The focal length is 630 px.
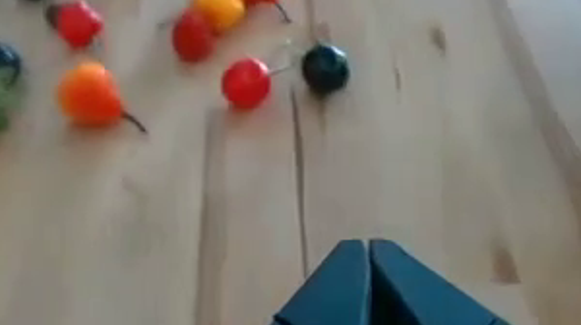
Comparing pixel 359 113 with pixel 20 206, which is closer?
pixel 20 206

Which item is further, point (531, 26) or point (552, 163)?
point (531, 26)

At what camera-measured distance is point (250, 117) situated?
1.039 ft

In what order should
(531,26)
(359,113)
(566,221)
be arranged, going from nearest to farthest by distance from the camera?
(566,221) → (359,113) → (531,26)

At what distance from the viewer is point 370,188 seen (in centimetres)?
28.5

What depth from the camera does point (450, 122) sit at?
309 millimetres

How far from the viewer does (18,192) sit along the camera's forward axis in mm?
292

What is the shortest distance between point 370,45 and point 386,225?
0.121 meters

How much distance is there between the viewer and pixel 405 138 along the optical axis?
0.304m

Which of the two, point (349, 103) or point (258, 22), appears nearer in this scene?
point (349, 103)

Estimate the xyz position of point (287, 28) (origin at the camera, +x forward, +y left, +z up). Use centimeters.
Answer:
(36.2, 0.1, 7.7)

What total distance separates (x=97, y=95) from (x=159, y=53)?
0.060 metres

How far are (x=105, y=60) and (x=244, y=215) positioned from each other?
0.133m

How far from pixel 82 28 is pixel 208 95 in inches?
3.23

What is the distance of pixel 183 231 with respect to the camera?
275 mm

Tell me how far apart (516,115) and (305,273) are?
0.137m

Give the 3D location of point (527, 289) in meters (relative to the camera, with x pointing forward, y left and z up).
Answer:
(0.248, -0.095, -0.051)

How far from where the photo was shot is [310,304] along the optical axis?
0.261 feet

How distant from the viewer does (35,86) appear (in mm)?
338

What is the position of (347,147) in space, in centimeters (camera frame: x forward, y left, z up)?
(30.1, -2.8, 0.7)

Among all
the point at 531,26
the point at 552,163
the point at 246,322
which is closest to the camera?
the point at 246,322

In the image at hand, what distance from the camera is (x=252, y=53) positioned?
1.146ft
